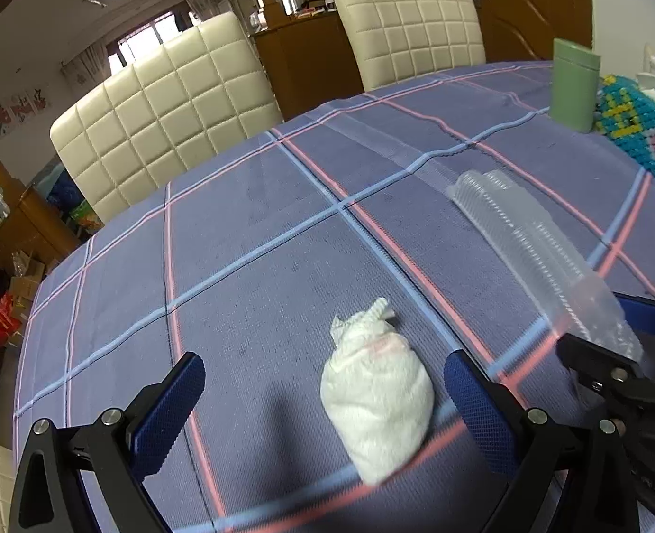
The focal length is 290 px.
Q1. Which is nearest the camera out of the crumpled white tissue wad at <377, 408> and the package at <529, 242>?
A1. crumpled white tissue wad

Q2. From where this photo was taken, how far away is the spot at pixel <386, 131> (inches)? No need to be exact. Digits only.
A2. 11

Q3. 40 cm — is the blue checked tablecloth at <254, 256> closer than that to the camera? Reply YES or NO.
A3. YES

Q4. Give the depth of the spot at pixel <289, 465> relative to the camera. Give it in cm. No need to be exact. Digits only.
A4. 12

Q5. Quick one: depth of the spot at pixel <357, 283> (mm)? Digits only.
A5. 178

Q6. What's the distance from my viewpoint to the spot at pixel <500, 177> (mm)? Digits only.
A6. 171

